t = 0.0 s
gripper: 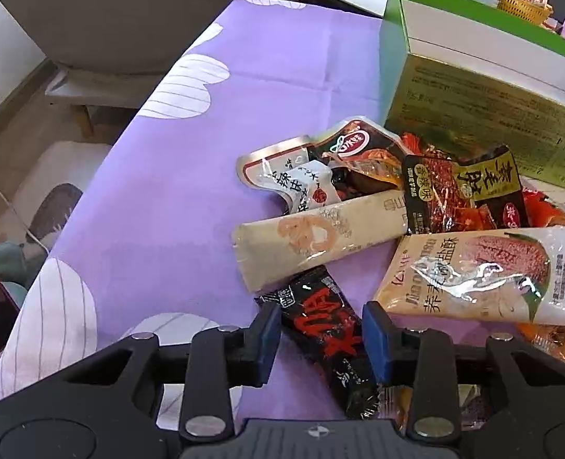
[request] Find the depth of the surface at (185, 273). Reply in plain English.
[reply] The camera sees the surface at (185, 273) at a depth of 7.3 inches.
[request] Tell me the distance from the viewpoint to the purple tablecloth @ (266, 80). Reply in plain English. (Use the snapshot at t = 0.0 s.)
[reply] Along the camera's viewing axis, the purple tablecloth @ (266, 80) is 11.6 inches out.
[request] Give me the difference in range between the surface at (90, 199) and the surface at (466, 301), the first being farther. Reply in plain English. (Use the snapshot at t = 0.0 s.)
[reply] The distance from the camera to the surface at (90, 199) minus the distance to the surface at (466, 301) comes out to 2.4 inches.
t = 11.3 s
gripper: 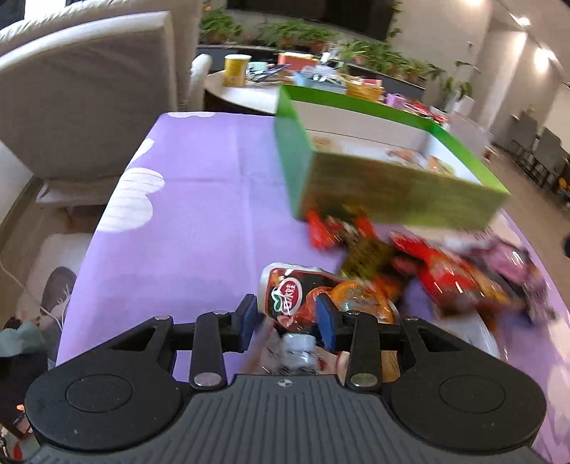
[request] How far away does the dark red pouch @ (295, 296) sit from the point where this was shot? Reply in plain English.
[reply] The range from the camera to the dark red pouch @ (295, 296) is 5.7 inches.
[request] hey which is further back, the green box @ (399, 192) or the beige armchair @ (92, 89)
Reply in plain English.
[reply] Comparing the green box @ (399, 192) with the beige armchair @ (92, 89), the object at greater depth is the beige armchair.
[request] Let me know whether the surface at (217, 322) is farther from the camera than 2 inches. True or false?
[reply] true
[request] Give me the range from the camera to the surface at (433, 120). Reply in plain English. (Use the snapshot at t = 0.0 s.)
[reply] Along the camera's viewing axis, the surface at (433, 120) is 9.5 inches out.
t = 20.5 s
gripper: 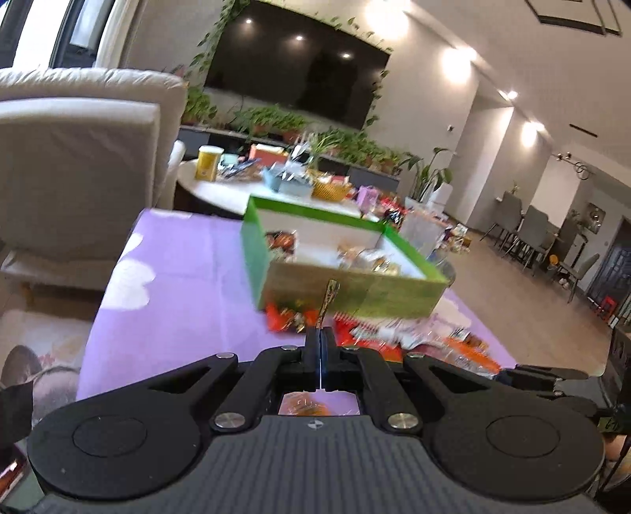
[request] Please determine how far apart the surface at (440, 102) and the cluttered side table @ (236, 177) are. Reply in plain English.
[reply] The distance of the surface at (440, 102) from the cluttered side table @ (236, 177) is about 117.3 inches.
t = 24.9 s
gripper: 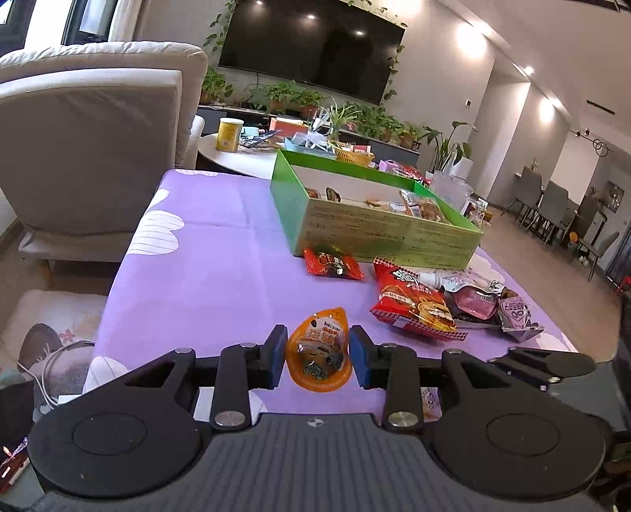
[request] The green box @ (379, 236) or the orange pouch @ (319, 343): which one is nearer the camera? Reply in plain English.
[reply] Looking at the green box @ (379, 236) and the orange pouch @ (319, 343), what sits nearer the lens is the orange pouch.
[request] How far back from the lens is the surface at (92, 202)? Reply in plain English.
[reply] From the viewpoint of this photo, the surface at (92, 202) is 23.5 inches away.
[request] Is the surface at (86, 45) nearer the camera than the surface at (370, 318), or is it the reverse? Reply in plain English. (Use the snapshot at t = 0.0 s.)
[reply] Of the surface at (370, 318) and the surface at (86, 45), the one nearer the lens is the surface at (370, 318).
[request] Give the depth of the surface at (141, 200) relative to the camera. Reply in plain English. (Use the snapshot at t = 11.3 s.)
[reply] Relative to the camera, the surface at (141, 200) sits at a depth of 8.4 inches.
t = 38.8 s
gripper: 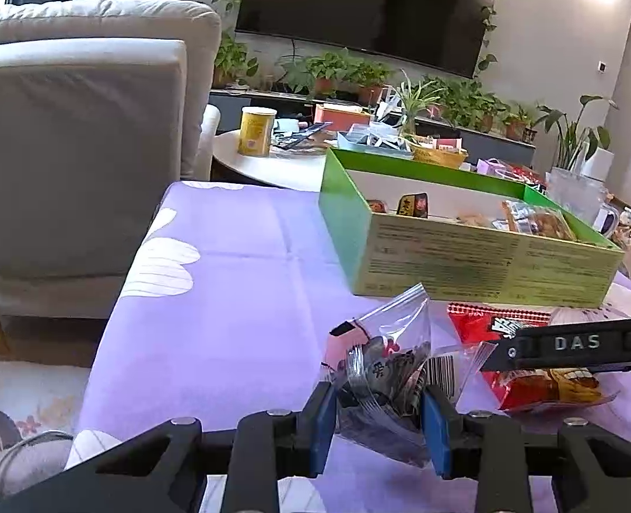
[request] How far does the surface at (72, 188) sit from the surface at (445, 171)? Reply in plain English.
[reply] The vector from the surface at (445, 171) to the surface at (72, 188) has a length of 22.8 inches.
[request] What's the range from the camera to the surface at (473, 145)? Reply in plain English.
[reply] The camera sees the surface at (473, 145) at a depth of 108.7 inches.
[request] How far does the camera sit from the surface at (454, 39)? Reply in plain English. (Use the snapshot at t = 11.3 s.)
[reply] Measured from the camera, the surface at (454, 39) is 78.1 inches away.
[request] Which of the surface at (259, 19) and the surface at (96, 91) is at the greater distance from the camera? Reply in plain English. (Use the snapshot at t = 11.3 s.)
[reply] Given the surface at (259, 19) and the surface at (96, 91), the farther one from the lens is the surface at (259, 19).
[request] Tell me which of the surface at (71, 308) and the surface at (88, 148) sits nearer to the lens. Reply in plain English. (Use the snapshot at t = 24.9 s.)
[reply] In the depth comparison of the surface at (71, 308) and the surface at (88, 148), the closer one is the surface at (88, 148).
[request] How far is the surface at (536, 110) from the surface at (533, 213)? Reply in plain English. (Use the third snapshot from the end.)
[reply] Going straight from the surface at (536, 110) to the surface at (533, 213) covers 64.7 inches.
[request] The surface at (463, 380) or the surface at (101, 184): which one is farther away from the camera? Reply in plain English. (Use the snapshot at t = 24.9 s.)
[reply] Seen from the camera, of the surface at (463, 380) and the surface at (101, 184) the further one is the surface at (101, 184).
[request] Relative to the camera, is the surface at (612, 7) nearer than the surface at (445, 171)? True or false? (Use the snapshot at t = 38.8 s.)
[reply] false
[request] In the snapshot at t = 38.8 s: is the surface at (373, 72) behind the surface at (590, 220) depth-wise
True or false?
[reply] true
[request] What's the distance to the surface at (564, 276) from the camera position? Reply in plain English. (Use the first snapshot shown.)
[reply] The depth of the surface at (564, 276) is 4.9 inches.
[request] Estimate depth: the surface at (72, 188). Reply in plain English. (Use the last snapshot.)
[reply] The range from the camera to the surface at (72, 188) is 25.3 inches.
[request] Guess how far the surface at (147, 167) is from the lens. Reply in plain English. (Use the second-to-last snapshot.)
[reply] The range from the camera to the surface at (147, 167) is 22.3 inches.
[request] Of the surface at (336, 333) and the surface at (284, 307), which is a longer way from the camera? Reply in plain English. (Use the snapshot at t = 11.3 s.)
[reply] Between the surface at (284, 307) and the surface at (336, 333), the one that lies farther from the camera is the surface at (284, 307).
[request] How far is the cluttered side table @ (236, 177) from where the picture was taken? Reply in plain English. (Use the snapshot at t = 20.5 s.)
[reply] The image puts the cluttered side table @ (236, 177) at a depth of 42.9 inches.
